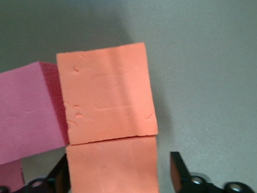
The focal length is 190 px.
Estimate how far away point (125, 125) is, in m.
0.123
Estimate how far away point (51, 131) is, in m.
0.123
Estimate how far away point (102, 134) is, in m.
0.123
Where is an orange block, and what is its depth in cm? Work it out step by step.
Pixel: (115, 178)
Opposite edges: (70, 178), (156, 170)
Size in the image = √((156 - 70)² + (178 - 170)²) = 86 px
True size ≈ 5.8 cm
Distance = focal length × true size / size in the image = 190 × 5.8 / 86 = 12.8 cm
